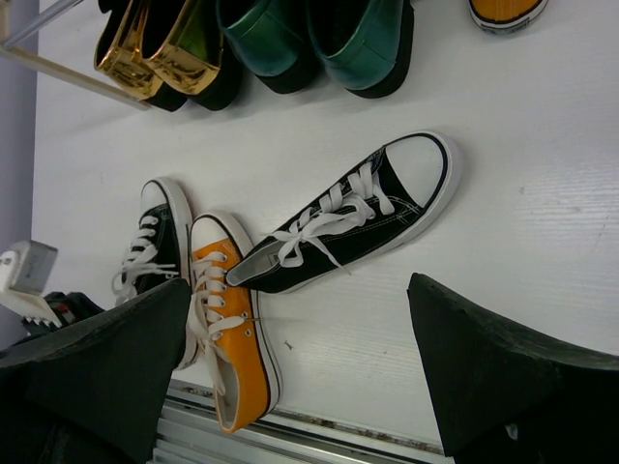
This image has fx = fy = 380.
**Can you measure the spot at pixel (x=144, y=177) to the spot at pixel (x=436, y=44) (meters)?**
0.435 meters

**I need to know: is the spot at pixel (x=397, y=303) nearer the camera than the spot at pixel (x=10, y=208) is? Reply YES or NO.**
YES

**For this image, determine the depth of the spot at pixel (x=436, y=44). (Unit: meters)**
0.379 meters

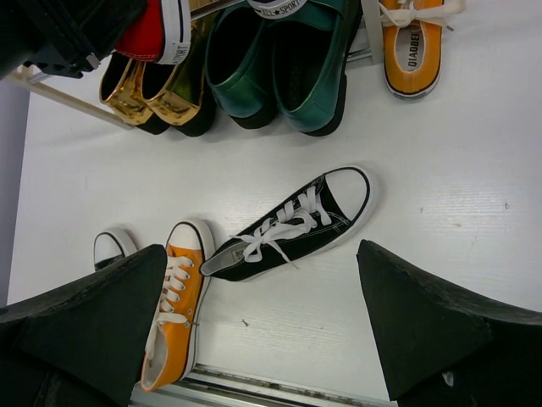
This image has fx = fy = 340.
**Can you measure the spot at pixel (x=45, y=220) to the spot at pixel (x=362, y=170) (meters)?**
0.647 meters

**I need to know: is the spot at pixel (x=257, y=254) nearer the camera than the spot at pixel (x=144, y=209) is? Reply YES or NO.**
YES

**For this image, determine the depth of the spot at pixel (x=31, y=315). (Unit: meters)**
0.071 meters

